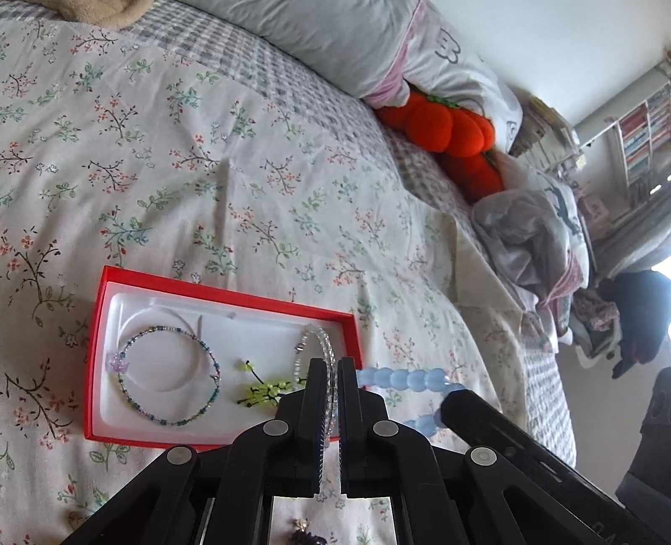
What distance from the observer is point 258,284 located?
0.842 ft

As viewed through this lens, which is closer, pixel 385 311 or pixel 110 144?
pixel 110 144

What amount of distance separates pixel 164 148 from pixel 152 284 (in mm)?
204

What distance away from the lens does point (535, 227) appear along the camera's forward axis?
622 millimetres

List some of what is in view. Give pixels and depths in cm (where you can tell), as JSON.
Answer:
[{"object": "red box", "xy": [94, 336], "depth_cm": 11.8}, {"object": "clear bead bracelet", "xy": [325, 348]}]

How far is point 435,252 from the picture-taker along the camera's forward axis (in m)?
0.54

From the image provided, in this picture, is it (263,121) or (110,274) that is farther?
(263,121)

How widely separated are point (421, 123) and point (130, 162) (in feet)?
2.23

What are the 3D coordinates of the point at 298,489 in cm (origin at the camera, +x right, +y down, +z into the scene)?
(-0.9, 5.1, 6.3)

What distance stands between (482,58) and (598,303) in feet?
4.44

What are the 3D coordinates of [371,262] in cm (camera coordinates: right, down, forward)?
(4.6, -2.6, 40.3)

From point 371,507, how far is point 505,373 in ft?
1.16

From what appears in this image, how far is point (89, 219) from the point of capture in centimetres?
17.5

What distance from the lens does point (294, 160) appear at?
14.75 inches

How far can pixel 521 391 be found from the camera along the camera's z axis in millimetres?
441

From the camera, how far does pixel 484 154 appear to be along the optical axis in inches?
31.17

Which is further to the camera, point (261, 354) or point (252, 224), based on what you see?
point (252, 224)

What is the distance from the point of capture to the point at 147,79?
0.24 meters
